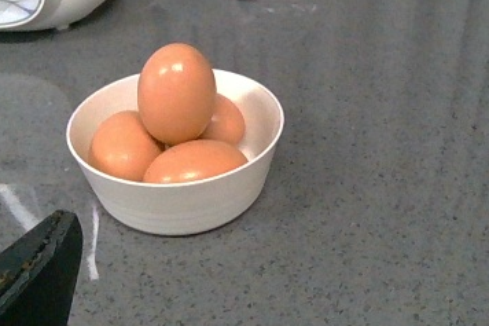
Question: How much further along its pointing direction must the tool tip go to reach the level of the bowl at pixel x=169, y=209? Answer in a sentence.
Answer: Ignoring sideways offset, the bowl at pixel x=169, y=209 is ahead of the fingertips along the tool axis by 129 millimeters.

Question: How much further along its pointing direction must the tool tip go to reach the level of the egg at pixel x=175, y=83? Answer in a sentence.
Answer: Ignoring sideways offset, the egg at pixel x=175, y=83 is ahead of the fingertips along the tool axis by 173 millimeters.

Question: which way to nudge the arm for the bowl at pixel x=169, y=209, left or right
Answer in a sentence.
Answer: Aligning the TCP with the bowl at pixel x=169, y=209 requires a shift to the left.

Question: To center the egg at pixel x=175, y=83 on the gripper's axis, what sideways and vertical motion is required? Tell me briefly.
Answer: Shift 46 millimeters to the left and 62 millimeters down.

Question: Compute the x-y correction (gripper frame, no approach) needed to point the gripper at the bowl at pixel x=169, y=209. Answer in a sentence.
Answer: Move the gripper 47 millimeters to the left and 109 millimeters down.

